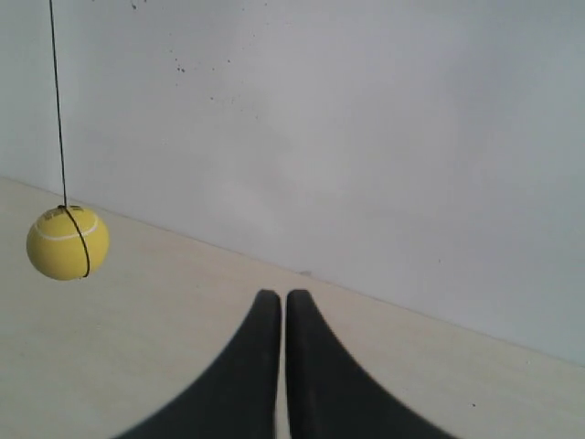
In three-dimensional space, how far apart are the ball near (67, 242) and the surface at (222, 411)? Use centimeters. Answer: 33.1 cm
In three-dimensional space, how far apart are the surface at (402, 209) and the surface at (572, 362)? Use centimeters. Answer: 33.7 cm
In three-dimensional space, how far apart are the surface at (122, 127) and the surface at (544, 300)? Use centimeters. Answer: 80.1 cm
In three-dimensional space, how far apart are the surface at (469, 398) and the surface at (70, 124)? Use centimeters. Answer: 88.6 cm
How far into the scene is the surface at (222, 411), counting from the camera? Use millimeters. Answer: 65 mm
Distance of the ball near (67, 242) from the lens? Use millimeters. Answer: 353 mm
